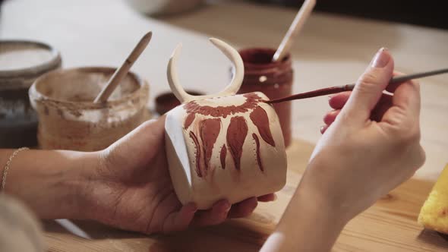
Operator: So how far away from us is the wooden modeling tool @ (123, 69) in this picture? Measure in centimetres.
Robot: 67.7 cm
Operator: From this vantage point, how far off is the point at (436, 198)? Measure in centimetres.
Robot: 61.7 cm
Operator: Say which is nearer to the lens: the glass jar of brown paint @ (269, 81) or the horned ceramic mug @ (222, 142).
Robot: the horned ceramic mug
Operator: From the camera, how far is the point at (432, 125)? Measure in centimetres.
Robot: 79.2 cm
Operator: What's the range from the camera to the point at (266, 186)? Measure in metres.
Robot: 0.592 m
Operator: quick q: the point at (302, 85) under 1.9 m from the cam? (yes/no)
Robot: yes
